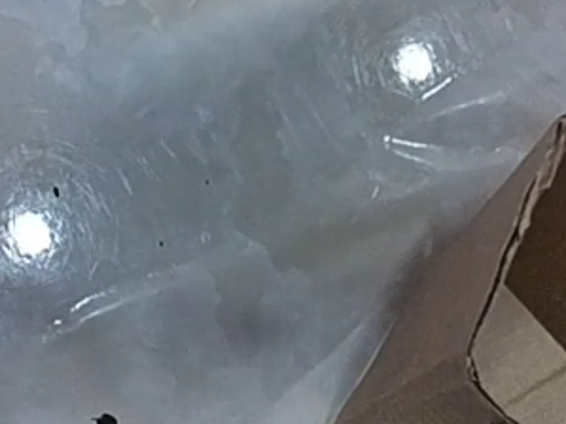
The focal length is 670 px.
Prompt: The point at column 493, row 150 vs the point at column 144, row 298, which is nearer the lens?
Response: The point at column 144, row 298

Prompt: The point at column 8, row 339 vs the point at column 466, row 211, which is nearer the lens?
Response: The point at column 8, row 339

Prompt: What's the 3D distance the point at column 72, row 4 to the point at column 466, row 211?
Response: Roughly 140 mm

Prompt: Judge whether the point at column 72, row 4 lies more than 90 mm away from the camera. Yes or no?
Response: Yes

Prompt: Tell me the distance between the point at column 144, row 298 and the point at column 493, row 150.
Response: Roughly 123 mm

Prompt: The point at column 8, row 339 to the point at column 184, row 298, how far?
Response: Roughly 51 mm

